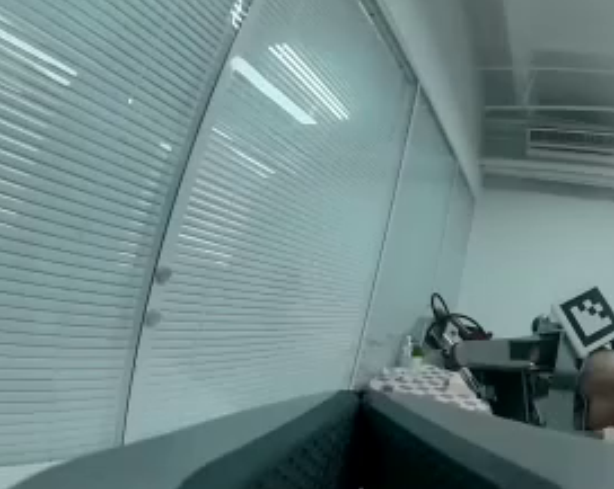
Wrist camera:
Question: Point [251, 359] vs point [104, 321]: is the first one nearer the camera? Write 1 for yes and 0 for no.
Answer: 0

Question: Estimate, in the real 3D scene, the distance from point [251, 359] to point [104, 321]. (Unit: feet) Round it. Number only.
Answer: 2

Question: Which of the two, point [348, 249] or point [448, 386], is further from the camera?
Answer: point [448, 386]

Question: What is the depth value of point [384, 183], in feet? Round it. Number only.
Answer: 6

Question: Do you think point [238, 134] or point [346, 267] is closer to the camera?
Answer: point [238, 134]

